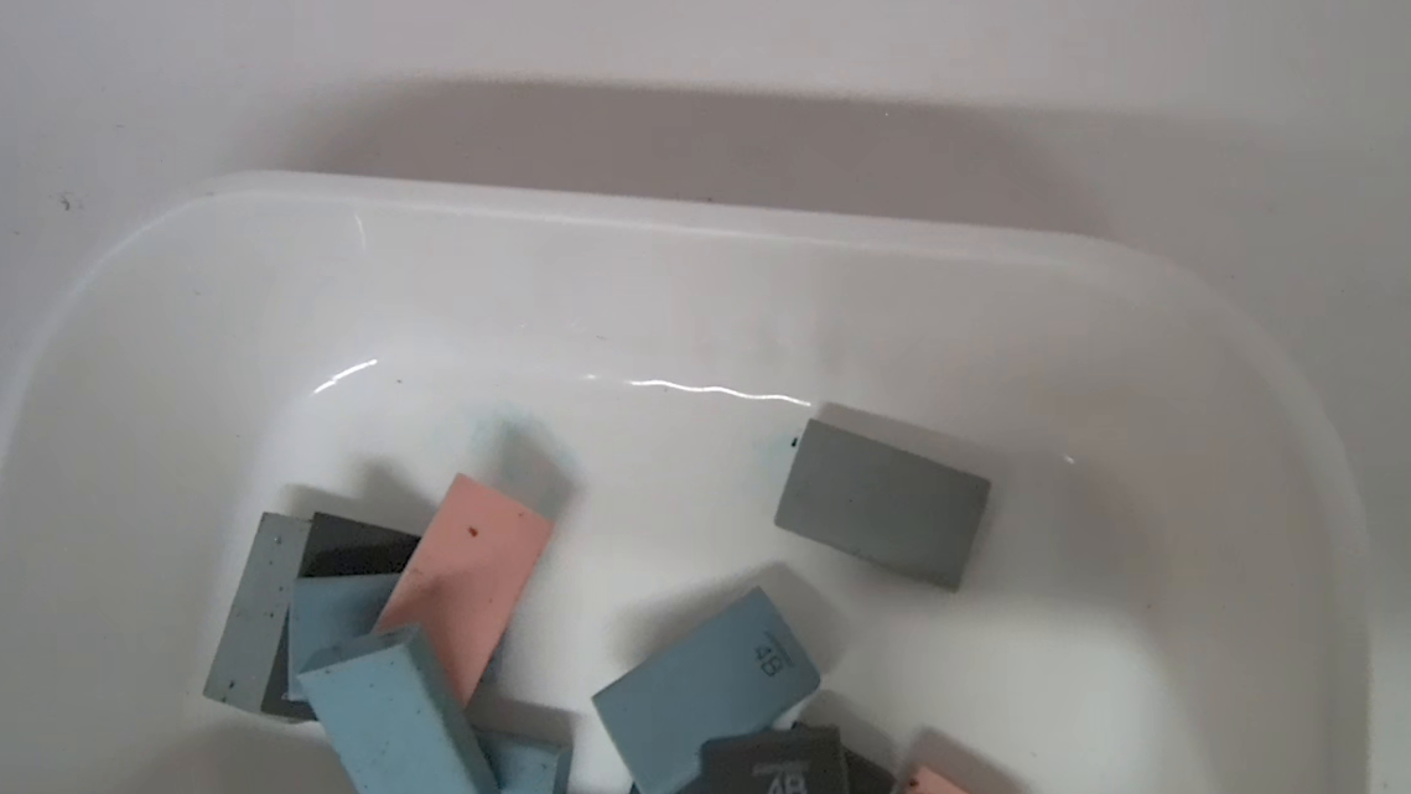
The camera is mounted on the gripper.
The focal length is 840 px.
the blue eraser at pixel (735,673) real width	0.9 inches
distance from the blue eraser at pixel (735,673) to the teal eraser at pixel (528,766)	2.1 inches
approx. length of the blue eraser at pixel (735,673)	1.7 inches
